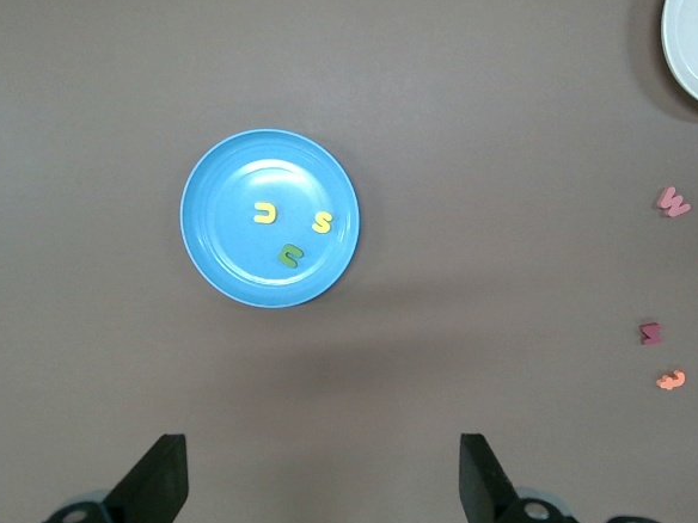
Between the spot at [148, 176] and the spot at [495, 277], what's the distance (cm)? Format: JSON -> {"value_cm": 41.6}
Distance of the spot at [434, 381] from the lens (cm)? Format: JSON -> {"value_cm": 56.5}
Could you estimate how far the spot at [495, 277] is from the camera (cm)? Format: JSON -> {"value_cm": 54.4}
